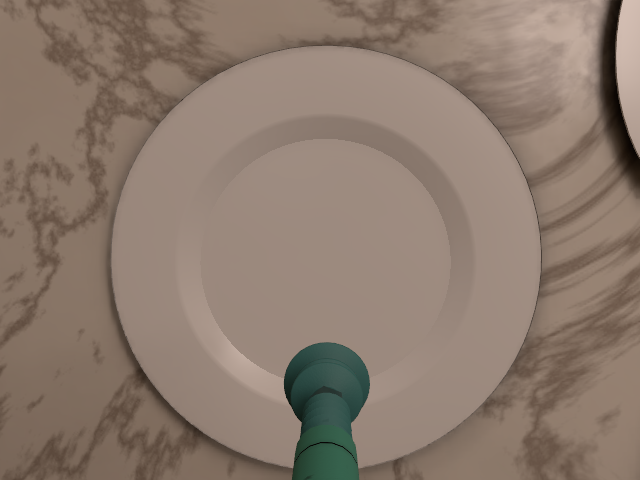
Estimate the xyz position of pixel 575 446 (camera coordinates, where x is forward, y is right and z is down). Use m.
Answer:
(0.466, 0.203, 0.164)

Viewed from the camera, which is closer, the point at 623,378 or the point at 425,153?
the point at 425,153

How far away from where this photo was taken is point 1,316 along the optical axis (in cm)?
45.9

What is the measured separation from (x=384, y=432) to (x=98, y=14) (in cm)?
37.9

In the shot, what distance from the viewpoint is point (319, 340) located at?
45.3 cm

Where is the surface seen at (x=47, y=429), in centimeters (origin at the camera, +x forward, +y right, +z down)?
(47.0, -21.8, 15.2)

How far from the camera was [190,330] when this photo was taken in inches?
17.53

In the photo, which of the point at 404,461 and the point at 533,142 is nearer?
the point at 533,142

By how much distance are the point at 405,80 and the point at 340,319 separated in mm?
183

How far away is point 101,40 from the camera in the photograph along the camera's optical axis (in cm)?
43.1

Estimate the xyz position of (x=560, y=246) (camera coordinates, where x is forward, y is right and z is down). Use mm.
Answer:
(446, 183, 5)

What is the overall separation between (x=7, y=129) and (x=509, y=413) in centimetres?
44.3

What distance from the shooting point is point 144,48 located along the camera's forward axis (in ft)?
1.415

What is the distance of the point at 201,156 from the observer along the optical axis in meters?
0.428

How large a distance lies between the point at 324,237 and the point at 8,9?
0.936 ft

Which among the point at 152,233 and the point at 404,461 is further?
the point at 404,461

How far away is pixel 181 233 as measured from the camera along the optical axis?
17.19 inches

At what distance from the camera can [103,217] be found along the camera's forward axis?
44.8cm

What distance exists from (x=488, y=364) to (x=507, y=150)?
160 mm

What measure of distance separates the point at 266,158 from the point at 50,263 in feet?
0.612

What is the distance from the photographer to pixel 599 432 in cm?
46.4
